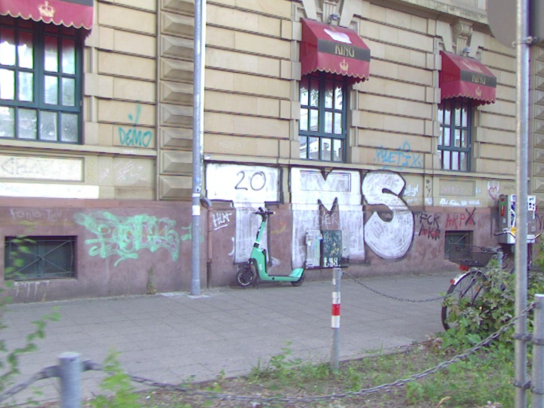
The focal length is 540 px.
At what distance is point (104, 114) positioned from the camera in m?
7.54

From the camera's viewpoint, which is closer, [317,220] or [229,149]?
[229,149]

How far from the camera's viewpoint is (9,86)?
6941 mm

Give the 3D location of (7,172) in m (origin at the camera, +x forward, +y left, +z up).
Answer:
(6.85, 3.40, 0.39)

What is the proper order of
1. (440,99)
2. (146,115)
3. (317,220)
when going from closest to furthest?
1. (146,115)
2. (317,220)
3. (440,99)

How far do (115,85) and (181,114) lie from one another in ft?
3.30

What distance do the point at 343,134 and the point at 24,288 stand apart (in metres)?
5.98

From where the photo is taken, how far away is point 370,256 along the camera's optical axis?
404 inches

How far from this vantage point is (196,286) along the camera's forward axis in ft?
26.4

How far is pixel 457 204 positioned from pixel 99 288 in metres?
7.64

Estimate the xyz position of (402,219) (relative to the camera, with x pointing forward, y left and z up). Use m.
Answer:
(10.69, -2.51, -0.29)

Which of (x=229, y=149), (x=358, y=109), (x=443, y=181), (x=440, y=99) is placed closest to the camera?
(x=229, y=149)

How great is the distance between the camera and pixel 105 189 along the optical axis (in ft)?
24.6

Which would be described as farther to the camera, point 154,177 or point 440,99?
point 440,99

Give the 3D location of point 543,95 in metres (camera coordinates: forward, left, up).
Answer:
(13.17, -6.33, 2.43)

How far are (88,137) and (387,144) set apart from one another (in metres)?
5.76

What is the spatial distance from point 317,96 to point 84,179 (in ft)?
14.3

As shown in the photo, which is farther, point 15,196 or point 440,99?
point 440,99

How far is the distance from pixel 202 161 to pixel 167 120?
85cm

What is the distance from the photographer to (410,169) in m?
11.0

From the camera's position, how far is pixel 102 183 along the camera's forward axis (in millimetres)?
7490

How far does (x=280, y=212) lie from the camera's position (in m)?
9.09

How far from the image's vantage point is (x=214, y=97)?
27.9 ft
